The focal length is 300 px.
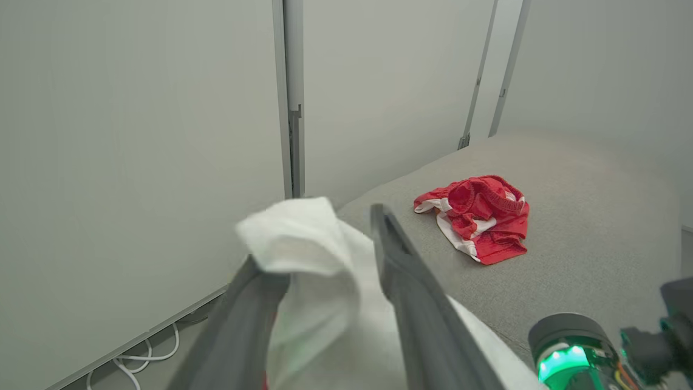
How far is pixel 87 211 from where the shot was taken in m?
0.483

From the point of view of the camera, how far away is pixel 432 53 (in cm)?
104.9

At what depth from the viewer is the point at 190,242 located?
0.646m

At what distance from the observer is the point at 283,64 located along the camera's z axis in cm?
66.0

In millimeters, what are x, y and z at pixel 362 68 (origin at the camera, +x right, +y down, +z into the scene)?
(45, -357, 829)

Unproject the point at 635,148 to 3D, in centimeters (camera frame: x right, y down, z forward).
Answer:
(109.4, -17.6, 108.8)

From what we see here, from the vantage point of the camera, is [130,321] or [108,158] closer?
[108,158]

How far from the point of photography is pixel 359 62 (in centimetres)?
81.3

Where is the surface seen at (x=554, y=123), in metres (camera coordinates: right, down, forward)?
(0.879, -0.303, 1.241)

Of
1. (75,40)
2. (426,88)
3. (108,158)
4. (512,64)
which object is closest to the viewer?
(75,40)

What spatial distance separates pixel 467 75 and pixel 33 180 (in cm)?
143.7

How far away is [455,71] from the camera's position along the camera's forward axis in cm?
120.8

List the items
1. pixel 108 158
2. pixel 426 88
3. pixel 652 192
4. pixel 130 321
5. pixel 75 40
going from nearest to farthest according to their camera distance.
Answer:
pixel 75 40 → pixel 108 158 → pixel 130 321 → pixel 652 192 → pixel 426 88

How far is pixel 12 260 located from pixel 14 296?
0.068m

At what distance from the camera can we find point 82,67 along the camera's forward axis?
41.3 centimetres

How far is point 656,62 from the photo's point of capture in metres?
0.959

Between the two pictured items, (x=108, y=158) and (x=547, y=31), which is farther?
(x=547, y=31)

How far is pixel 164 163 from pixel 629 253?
82.7 centimetres

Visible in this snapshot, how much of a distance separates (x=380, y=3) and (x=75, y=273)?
2.974ft

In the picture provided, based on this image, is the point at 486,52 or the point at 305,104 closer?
the point at 305,104

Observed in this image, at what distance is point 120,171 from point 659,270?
0.906 metres

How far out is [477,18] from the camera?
1.170 m
